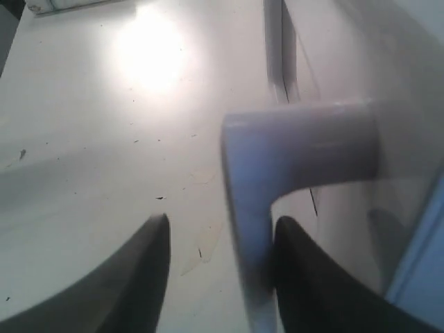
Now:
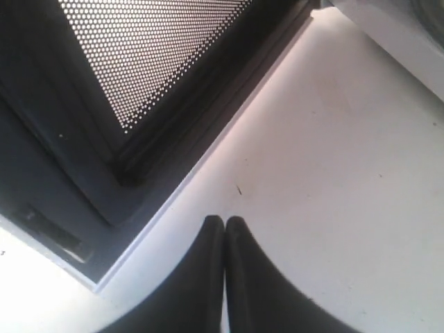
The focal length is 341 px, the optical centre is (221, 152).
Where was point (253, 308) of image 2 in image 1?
on the gripper
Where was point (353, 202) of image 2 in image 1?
hidden
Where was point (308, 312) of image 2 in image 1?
on the gripper
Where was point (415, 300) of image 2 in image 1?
out of view
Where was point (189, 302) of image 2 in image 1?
on the gripper
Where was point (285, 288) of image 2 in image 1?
on the gripper
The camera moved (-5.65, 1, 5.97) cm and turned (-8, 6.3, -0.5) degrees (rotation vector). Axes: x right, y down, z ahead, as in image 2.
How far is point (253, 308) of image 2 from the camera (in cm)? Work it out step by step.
Same point in image 1: it moves with the camera, so can't triangulate
Depth by eye ~ 6.7 cm
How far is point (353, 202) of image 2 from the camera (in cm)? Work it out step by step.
Same point in image 1: hidden, so can't triangulate
Depth by eye ~ 24.7 cm
